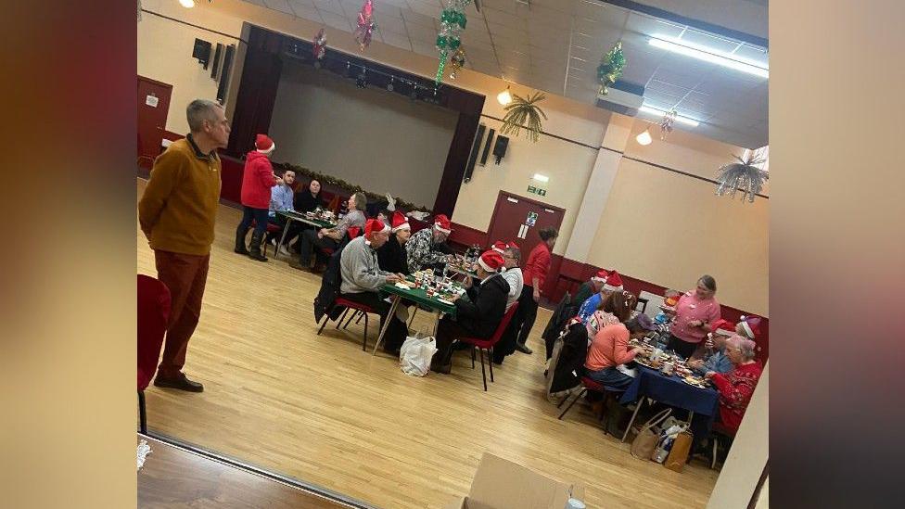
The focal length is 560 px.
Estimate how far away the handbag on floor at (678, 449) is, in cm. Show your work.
Endpoints: (688, 431), (670, 470)
Real size ~ 35.7 cm
Size in pixels = sqrt((688 - 670)**2 + (470 - 431)**2) = 43 px
Distance = focal length * real size / size in pixels = 560 * 35.7 / 43 = 464.9 cm
